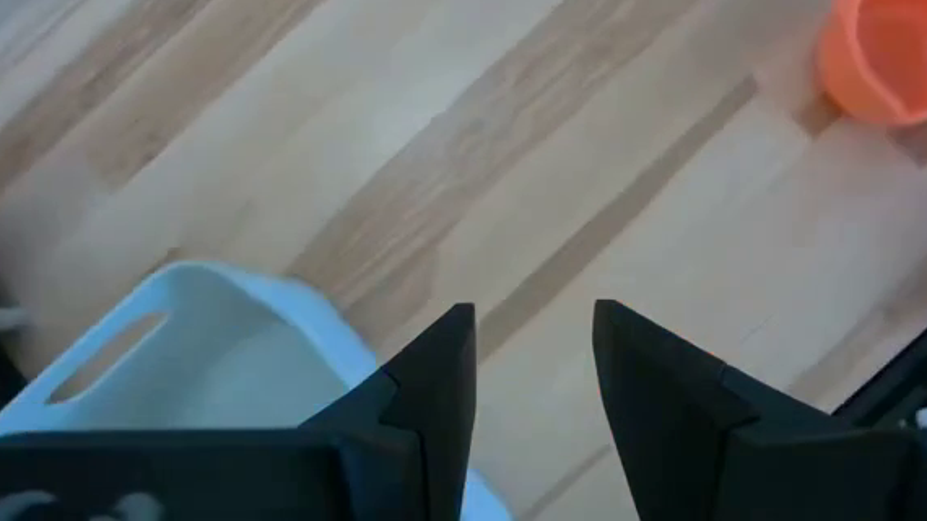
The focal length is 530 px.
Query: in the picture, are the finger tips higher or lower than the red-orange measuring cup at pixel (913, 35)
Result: lower
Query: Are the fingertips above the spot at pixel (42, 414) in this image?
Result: yes
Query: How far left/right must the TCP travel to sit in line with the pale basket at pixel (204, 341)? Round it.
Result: 6 inches left
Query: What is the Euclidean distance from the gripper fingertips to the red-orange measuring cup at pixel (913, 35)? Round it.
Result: 11 inches
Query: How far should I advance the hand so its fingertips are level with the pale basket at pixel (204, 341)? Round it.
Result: 5 inches
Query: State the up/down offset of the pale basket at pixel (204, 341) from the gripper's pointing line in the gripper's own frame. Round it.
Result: 3 inches down
